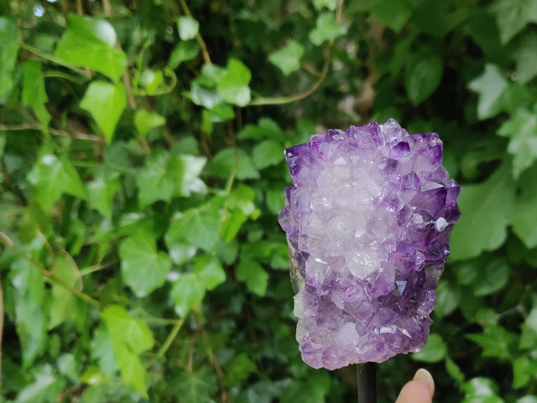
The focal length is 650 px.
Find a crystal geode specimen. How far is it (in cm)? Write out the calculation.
Pixel: (366, 239)
Edge pixels: (353, 363), (380, 125)
Apparent size = √((380 − 353)² + (363 − 125)²) = 240 px
Physical size ≈ 9.6 cm
Distance from the camera = focal length × physical size ÷ apparent size = 650 × 9.6 ÷ 240 = 26.0 cm
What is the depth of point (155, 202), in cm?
39.8
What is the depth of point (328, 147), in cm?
26.3
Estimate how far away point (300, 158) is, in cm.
26.1
